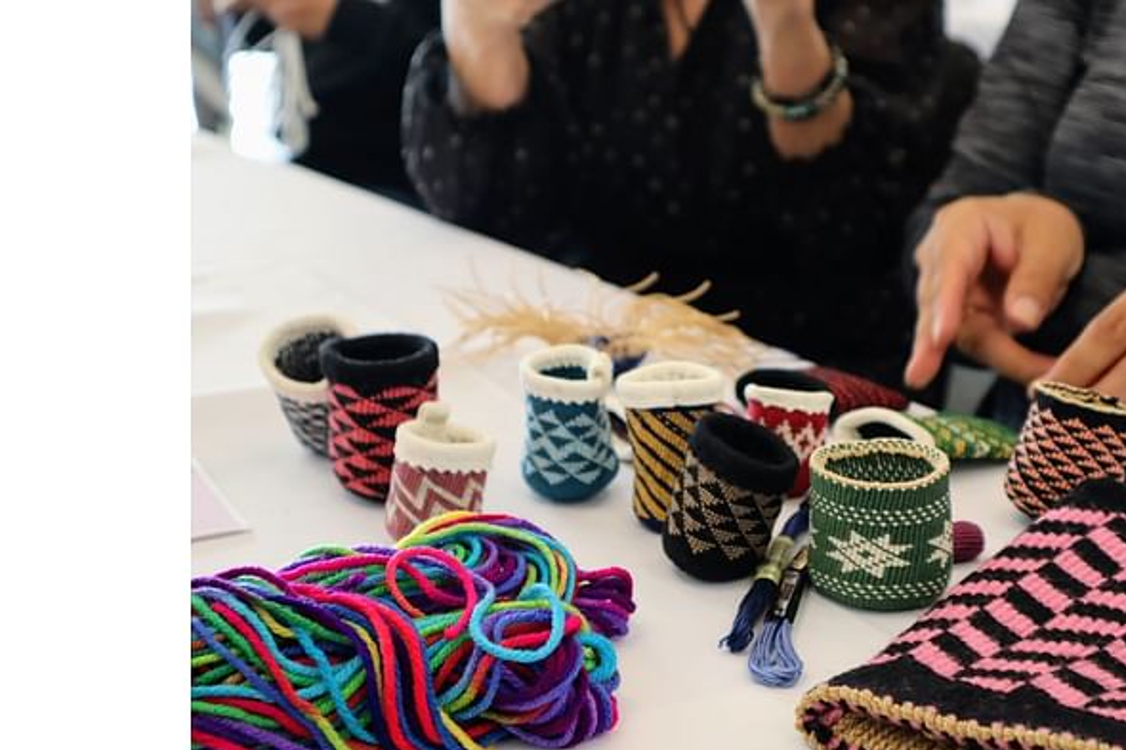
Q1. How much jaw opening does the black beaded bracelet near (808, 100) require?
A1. 2.4 inches

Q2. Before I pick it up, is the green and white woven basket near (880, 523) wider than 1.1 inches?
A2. yes

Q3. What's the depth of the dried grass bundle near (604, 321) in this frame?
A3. 45.9 inches

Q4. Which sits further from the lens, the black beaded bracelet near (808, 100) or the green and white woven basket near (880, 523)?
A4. the black beaded bracelet

